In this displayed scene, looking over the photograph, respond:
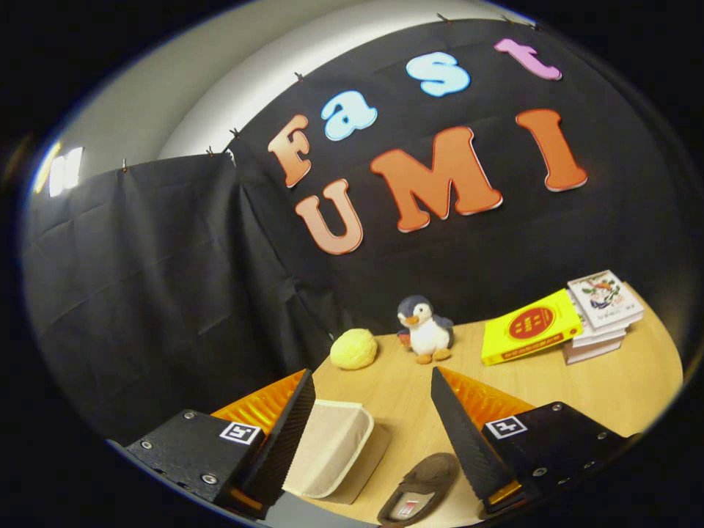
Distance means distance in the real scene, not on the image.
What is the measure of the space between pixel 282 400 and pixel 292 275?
115.7 cm

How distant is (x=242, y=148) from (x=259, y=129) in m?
0.209

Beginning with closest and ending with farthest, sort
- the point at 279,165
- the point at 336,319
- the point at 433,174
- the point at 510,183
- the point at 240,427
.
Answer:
the point at 240,427, the point at 510,183, the point at 433,174, the point at 279,165, the point at 336,319

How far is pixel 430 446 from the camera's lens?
32.6 centimetres

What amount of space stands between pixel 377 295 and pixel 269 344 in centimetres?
62.8

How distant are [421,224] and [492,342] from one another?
480 mm

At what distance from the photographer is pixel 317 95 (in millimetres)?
760

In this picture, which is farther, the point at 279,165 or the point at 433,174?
the point at 279,165

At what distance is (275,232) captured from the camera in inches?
47.78

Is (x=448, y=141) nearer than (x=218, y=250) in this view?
Yes

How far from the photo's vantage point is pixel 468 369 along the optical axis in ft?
1.679

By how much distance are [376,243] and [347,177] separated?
0.313 metres

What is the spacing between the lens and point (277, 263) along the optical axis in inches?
48.47

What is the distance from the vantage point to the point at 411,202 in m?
0.756

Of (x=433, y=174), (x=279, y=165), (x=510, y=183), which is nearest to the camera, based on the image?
(x=510, y=183)

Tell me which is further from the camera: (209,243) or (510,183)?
(209,243)

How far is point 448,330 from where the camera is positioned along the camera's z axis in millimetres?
626

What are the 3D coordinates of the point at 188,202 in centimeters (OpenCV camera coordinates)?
(-88.8, -38.5, 103.9)

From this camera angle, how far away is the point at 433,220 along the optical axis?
2.426 ft

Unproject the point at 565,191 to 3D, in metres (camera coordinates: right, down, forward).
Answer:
(0.603, -0.251, 0.451)

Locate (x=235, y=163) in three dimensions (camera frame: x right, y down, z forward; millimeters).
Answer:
(-724, -708, 1239)

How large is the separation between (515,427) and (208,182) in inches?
62.01

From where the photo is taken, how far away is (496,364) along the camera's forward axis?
475mm
